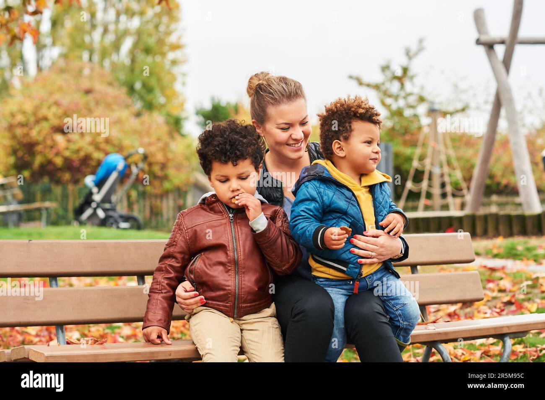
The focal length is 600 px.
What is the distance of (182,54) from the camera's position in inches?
990

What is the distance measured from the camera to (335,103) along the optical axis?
2.69 m

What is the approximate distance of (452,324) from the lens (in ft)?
9.82

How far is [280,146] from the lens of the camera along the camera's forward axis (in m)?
2.96

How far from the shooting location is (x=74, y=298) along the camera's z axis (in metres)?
2.87

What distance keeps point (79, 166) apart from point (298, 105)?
1462cm

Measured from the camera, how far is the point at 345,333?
2535mm

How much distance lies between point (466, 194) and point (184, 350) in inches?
585

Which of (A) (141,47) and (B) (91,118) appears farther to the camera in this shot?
(A) (141,47)

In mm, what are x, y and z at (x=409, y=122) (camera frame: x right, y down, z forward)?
(4793, -2722, 20953)

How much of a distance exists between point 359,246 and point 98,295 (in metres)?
1.30

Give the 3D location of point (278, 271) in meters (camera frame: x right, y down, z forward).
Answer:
(0.02, 0.31, 2.60)

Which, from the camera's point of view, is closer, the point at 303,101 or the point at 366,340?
the point at 366,340

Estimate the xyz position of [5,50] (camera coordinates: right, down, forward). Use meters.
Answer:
(-10.83, -6.06, 24.36)

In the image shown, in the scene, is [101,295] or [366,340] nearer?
[366,340]

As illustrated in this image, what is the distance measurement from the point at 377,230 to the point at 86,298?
1.42 meters

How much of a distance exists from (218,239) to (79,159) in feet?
47.8

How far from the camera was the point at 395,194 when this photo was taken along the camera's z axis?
21078mm

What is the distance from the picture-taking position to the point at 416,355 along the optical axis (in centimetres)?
418

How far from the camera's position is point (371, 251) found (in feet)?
8.21

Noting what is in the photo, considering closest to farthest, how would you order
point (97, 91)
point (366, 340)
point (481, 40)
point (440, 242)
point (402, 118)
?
point (366, 340)
point (440, 242)
point (481, 40)
point (97, 91)
point (402, 118)

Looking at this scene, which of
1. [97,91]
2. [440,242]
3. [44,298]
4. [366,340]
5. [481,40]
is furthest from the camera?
[97,91]

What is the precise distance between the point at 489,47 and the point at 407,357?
686cm
